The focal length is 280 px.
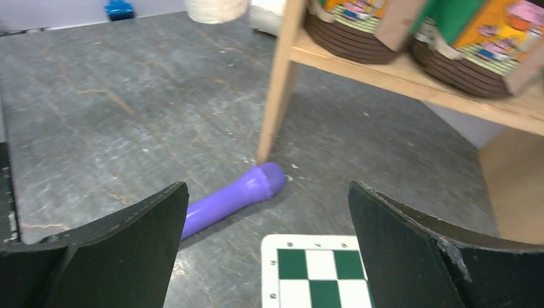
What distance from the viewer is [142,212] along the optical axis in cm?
9.9

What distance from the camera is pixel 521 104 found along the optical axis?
250 mm

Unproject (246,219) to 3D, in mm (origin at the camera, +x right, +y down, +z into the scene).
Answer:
(-32, 87, 372)

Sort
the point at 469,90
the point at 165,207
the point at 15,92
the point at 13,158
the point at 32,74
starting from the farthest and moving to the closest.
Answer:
the point at 32,74 → the point at 15,92 → the point at 13,158 → the point at 469,90 → the point at 165,207

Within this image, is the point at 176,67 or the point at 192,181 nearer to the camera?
the point at 192,181

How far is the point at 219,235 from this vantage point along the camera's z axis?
1.159 feet

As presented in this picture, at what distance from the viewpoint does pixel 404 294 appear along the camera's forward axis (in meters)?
0.088

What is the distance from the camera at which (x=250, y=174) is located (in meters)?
0.366

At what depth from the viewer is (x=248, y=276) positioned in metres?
0.330

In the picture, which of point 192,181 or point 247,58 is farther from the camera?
point 247,58

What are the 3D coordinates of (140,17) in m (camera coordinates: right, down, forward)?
(-0.296, -0.313, 0.626)

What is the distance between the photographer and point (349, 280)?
0.343 meters

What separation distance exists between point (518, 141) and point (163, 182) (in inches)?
21.74

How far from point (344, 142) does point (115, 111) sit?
0.388 metres

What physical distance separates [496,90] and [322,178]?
0.247 metres

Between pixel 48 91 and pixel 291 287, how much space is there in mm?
489

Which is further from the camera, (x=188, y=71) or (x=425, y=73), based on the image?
(x=188, y=71)

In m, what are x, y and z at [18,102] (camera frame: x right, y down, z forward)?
(-0.398, -0.083, 0.433)

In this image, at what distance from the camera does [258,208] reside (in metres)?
0.385

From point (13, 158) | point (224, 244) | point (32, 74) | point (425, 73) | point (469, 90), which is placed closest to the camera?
point (469, 90)

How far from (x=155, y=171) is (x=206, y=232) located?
0.393 feet

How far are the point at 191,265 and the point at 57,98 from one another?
1.183 ft

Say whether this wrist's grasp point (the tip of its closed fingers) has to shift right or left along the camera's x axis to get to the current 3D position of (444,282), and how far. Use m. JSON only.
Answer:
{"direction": "right", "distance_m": 0.044}

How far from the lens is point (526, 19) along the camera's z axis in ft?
0.620

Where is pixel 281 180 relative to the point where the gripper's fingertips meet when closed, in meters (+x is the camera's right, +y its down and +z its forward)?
(0.016, 0.017, 0.225)

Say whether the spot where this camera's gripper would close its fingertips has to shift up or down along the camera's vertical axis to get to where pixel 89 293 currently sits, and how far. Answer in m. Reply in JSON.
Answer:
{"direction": "down", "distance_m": 0.018}

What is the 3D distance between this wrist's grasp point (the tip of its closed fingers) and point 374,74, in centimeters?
16.5
